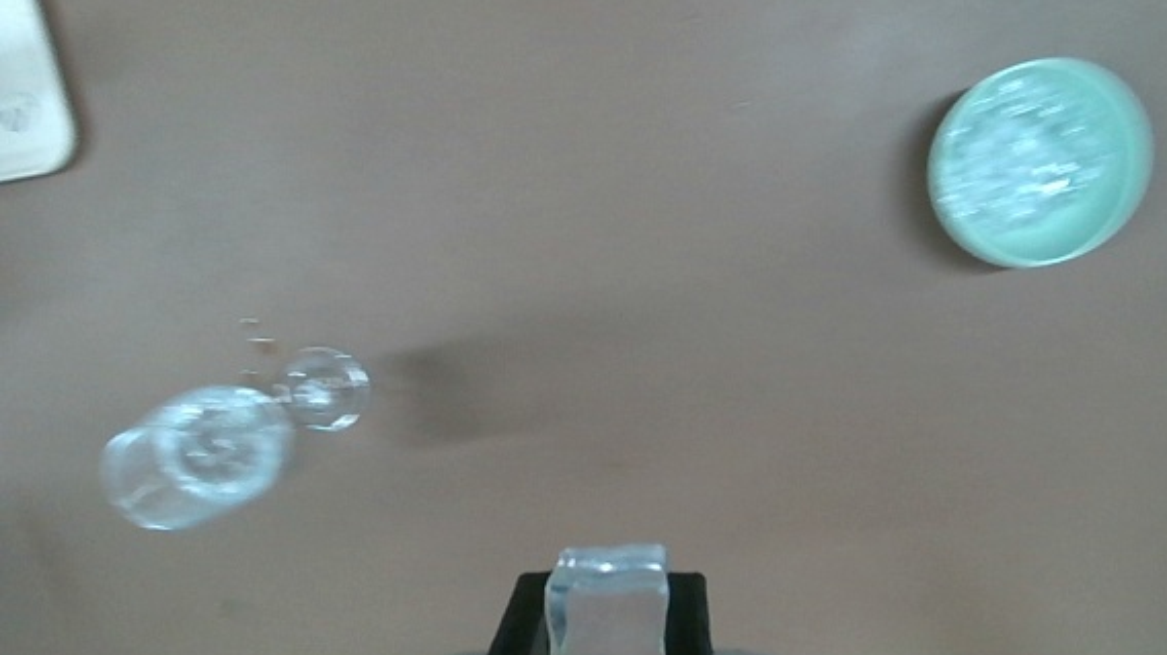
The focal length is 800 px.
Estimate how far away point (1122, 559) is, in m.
0.630
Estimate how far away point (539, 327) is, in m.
0.622
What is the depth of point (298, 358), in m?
0.640
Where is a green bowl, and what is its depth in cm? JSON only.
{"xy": [1038, 171], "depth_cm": 54.7}
